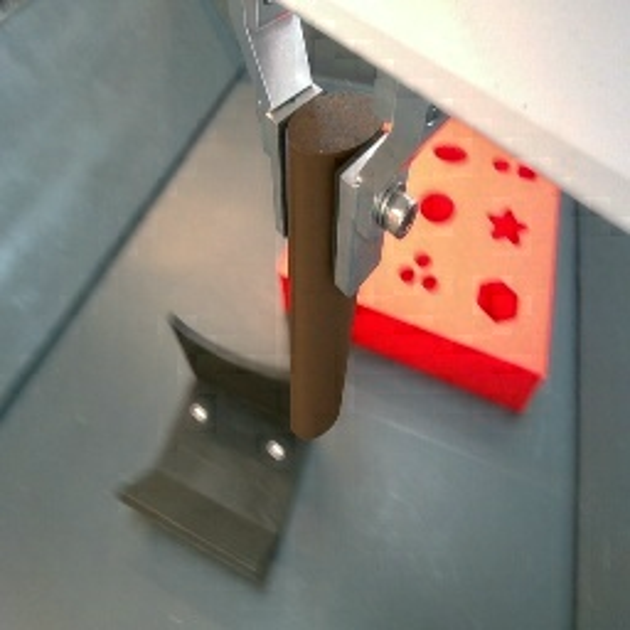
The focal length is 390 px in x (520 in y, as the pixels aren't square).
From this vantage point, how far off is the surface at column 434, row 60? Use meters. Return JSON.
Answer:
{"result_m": 0.07}
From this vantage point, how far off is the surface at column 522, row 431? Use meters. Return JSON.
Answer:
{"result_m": 0.32}
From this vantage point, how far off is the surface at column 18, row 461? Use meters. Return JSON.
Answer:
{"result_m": 0.34}
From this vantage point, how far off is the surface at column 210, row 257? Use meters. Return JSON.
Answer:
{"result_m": 0.44}
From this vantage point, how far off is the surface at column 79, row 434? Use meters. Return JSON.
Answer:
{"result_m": 0.35}
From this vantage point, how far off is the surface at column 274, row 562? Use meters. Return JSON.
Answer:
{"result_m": 0.29}
